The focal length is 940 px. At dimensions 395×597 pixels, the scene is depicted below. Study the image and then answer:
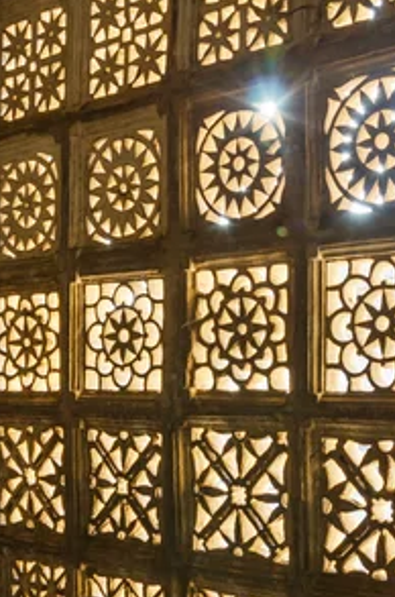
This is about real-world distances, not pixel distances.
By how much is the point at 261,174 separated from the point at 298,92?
0.25 m

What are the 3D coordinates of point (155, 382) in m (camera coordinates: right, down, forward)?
(-0.14, 0.27, 3.06)

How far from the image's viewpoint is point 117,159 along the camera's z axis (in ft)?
10.5

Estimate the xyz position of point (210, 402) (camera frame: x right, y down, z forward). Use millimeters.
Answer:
(41, 320, 2875)

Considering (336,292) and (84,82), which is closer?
(336,292)

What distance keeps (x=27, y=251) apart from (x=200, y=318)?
0.85 metres

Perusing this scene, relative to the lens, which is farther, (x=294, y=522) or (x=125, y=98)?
(x=125, y=98)

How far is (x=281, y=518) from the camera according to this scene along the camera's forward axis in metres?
2.73

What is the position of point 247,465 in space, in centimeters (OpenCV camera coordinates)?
(15, 50, 280)

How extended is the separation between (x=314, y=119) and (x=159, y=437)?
109 cm

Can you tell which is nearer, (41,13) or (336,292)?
(336,292)

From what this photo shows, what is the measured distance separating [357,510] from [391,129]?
1051 mm

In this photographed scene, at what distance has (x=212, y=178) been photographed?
9.73ft

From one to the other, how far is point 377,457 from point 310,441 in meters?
0.22

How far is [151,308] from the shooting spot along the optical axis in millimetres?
3085

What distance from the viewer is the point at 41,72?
3.49m

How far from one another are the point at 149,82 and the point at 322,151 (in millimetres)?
732

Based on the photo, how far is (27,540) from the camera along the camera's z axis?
3.36 metres

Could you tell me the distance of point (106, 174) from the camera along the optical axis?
323 cm

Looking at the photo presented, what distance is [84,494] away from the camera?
10.5 feet

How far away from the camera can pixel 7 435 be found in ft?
11.4
